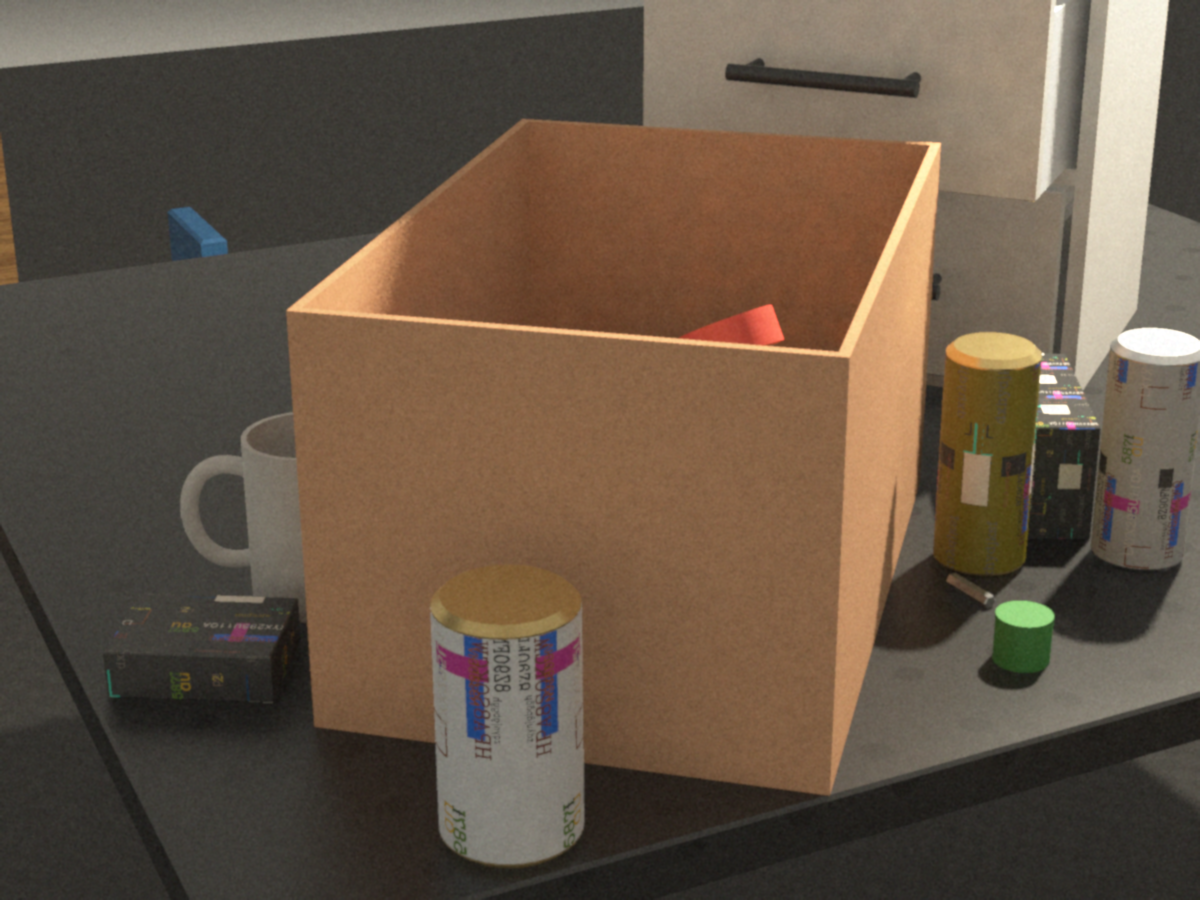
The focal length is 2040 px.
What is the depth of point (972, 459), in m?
1.143
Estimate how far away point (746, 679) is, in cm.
95.1
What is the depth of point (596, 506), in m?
0.936
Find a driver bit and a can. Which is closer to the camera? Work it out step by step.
Driver bit: pixel (971, 590), depth ≈ 114.6 cm
Can: pixel (508, 714), depth ≈ 87.4 cm
Comparison: 87.4 < 114.6
Closer to the camera: can
